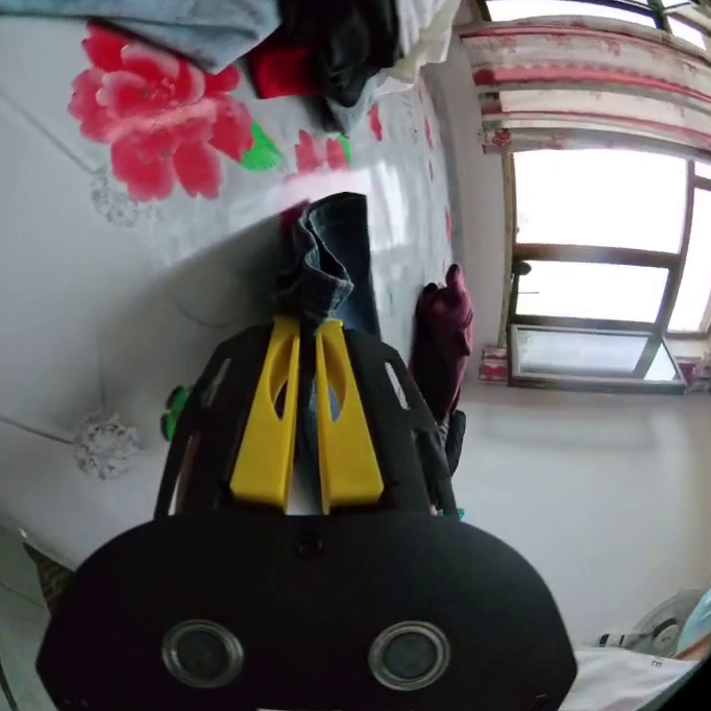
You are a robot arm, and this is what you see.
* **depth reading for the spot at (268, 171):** 7 inches
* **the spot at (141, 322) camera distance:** 4 inches
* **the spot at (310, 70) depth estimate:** 6 inches
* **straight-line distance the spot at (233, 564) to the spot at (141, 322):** 5 inches
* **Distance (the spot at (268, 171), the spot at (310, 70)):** 4 inches
